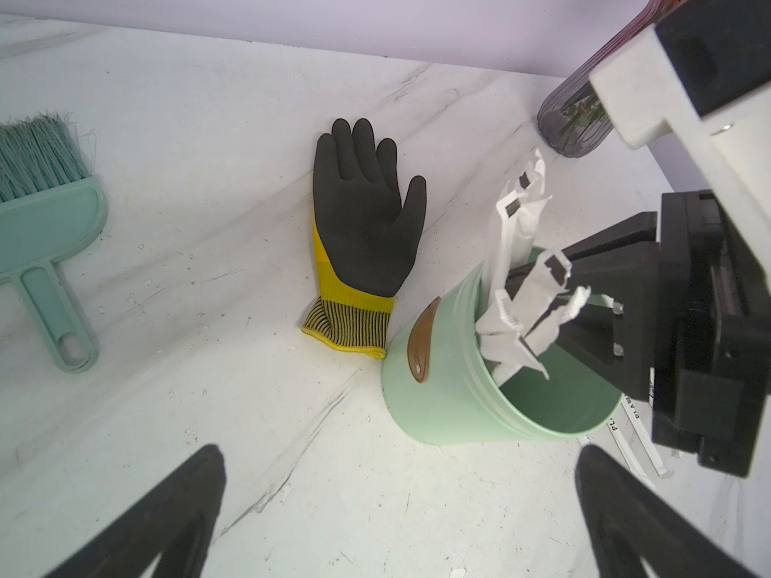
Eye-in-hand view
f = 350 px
How far must you still advance to be level with the green hand brush at x=2, y=216 in centimetres?
Answer:
17.7cm
Ignoring left-right and up-down, how far ahead of the fingers along the gripper's pointing direction is the cup at x=447, y=391 in centimetres?
Answer:
9.3cm
Test item: indicate whether the green hand brush at x=2, y=216 is located left or right of the gripper.
Answer:
left
How far to the side of the end effector does the cup at x=447, y=391 lie in centimetres?
Answer:
2.6cm to the right
